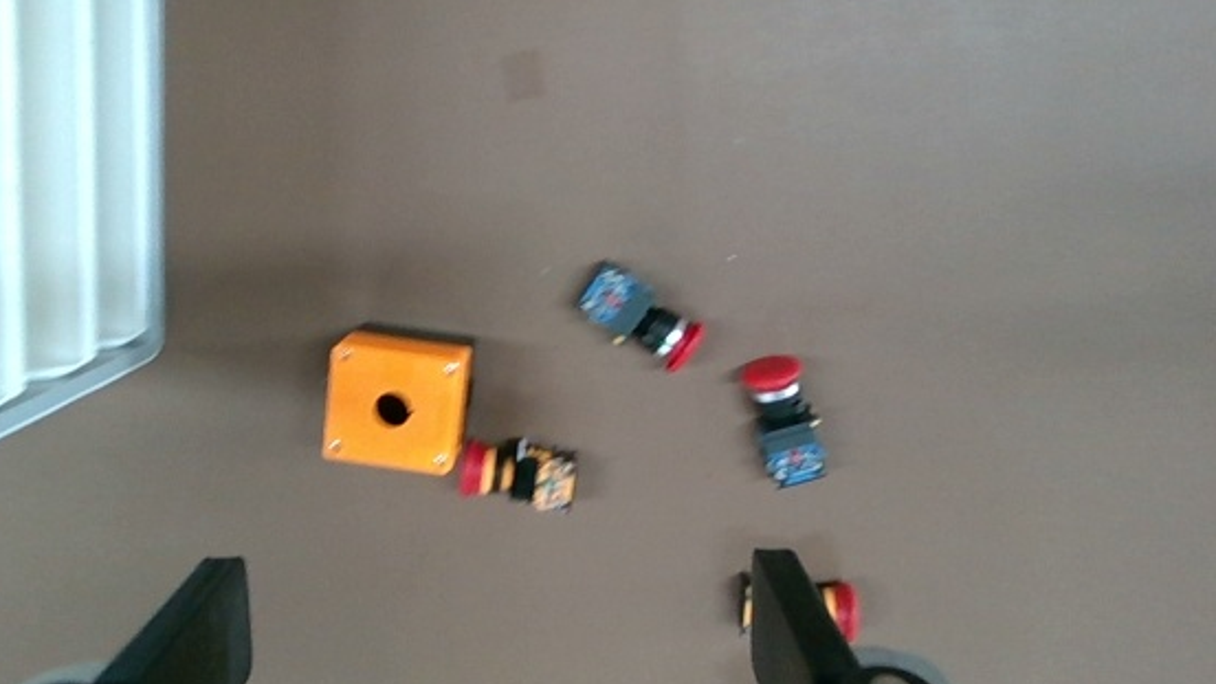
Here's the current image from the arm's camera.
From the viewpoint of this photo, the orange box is 50.9 centimeters away.
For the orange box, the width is 8.3 centimeters.
